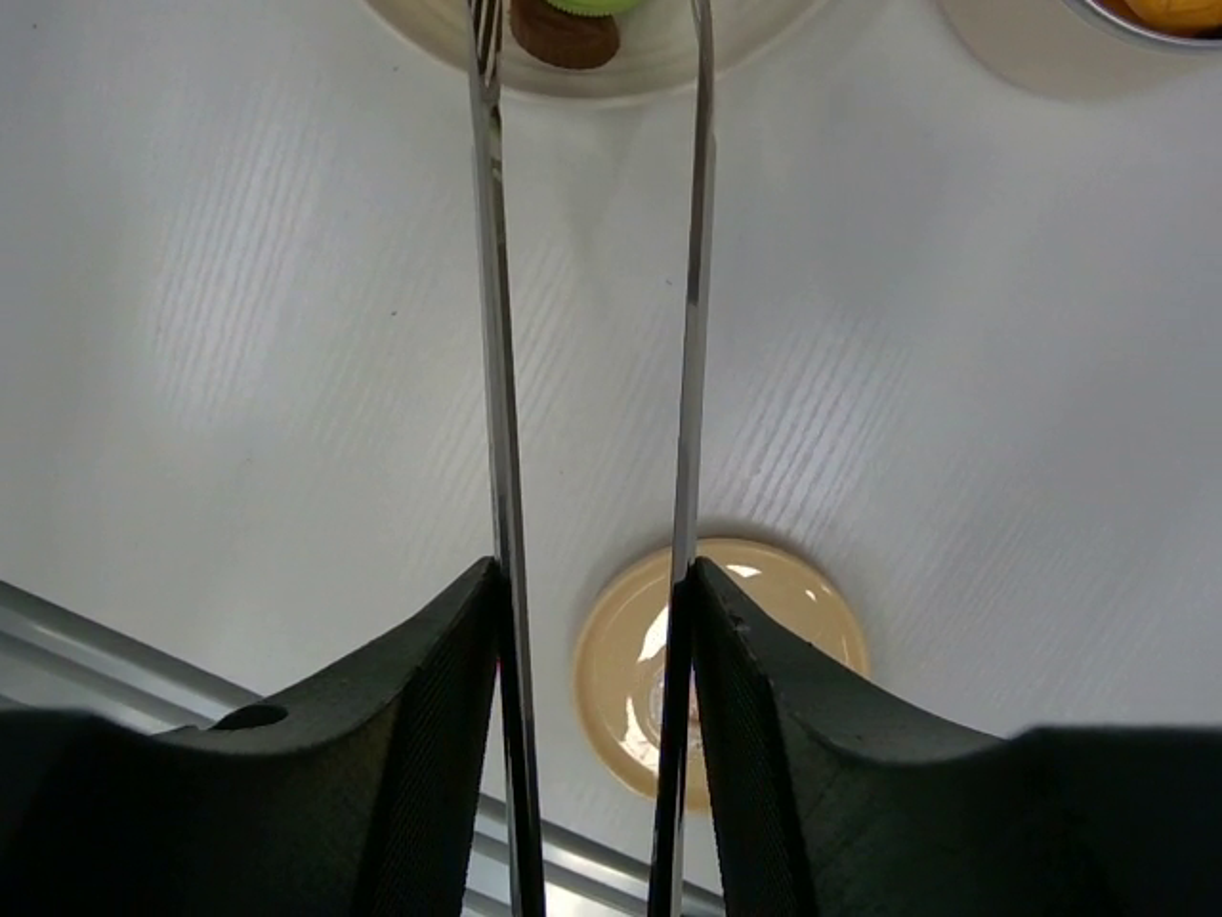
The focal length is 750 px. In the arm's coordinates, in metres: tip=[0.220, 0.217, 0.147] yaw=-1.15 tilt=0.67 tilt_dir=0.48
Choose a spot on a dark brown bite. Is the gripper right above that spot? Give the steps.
Dark brown bite: at (575, 42)
Where the gripper would land: (612, 444)
Error right in the picture ≈ -0.013 m
Error up in the picture ≈ 0.132 m
Picture right, in the arm's axes = (cos(yaw), sin(yaw)) = (cos(-1.15), sin(-1.15)) = (0.408, -0.913)
Picture up, in the arm's axes = (-sin(yaw), cos(yaw)) = (0.913, 0.408)
Move = error right × picture right + error up × picture up = -0.013 × (0.408, -0.913) + 0.132 × (0.913, 0.408) = (0.115, 0.066) m
Goal = tip + move = (0.220, 0.217) + (0.115, 0.066) = (0.335, 0.283) m
Length of the move = √(0.115² + 0.066²) = 0.133 m
Lined up (within 0.02 m)? 0.133 ≥ 0.02, so no
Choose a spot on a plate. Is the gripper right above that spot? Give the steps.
Plate: at (617, 663)
Where the gripper would land: (612, 444)
Error right in the picture ≈ 0.003 m
Error up in the picture ≈ -0.088 m
Picture right, in the arm's axes = (cos(yaw), sin(yaw)) = (cos(-1.15), sin(-1.15)) = (0.408, -0.913)
Picture up, in the arm's axes = (-sin(yaw), cos(yaw)) = (0.913, 0.408)
Move = error right × picture right + error up × picture up = 0.003 × (0.408, -0.913) + (-0.088) × (0.913, 0.408) = (-0.079, -0.039) m
Goal = tip + move = (0.220, 0.217) + (-0.079, -0.039) = (0.141, 0.178) m
Length of the move = √((-0.079)² + (-0.039)²) = 0.088 m
Lined up (within 0.02 m)? 0.088 ≥ 0.02, so no
